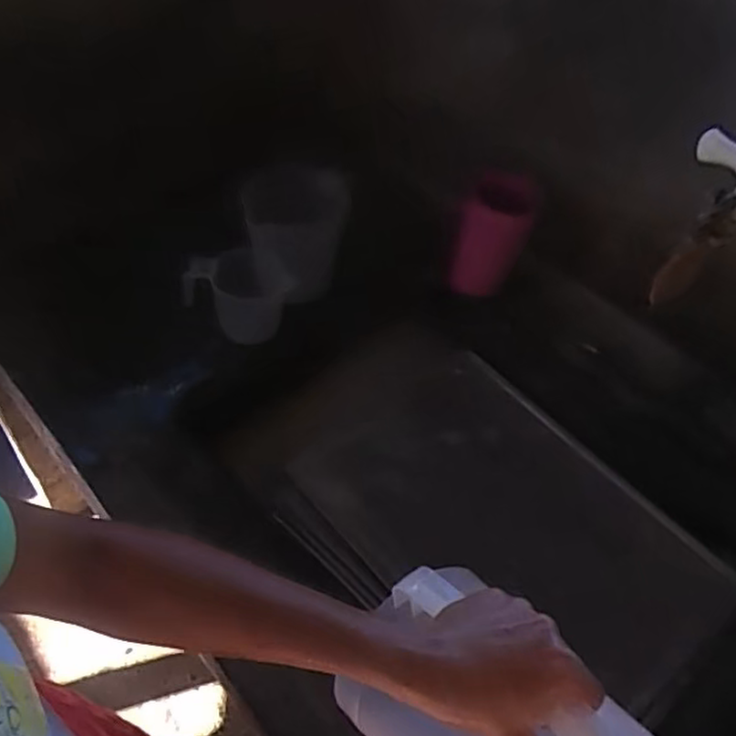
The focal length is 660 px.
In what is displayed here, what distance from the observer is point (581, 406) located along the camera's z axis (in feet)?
2.95

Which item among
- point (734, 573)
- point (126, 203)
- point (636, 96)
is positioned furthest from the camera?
point (126, 203)

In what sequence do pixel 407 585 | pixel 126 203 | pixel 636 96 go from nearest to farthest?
pixel 407 585
pixel 636 96
pixel 126 203

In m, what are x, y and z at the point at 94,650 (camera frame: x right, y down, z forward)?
(-0.543, 0.562, 1.223)

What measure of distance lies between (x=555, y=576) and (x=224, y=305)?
50.8 cm

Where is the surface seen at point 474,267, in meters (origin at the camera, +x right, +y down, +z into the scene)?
(0.137, -0.128, 0.908)

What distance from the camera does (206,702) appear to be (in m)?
1.22

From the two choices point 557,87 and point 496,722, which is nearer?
point 496,722

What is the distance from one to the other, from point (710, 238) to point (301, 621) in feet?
1.37

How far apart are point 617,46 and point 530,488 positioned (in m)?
0.53

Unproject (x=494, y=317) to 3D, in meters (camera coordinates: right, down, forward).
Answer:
(0.170, -0.065, 0.937)

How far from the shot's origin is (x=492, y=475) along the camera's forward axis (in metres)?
0.84

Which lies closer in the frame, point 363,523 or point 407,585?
point 407,585

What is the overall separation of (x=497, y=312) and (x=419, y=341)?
11.0cm

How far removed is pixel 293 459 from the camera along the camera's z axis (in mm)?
821

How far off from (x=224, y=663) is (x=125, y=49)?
0.73 metres

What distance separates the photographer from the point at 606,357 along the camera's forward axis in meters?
0.91

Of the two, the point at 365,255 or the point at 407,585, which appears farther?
the point at 365,255

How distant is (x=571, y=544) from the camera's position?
0.80 meters

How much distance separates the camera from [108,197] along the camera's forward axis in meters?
0.96

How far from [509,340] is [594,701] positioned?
0.62 metres

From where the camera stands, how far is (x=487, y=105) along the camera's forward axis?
0.98 metres

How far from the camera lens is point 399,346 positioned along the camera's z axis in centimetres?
93.5
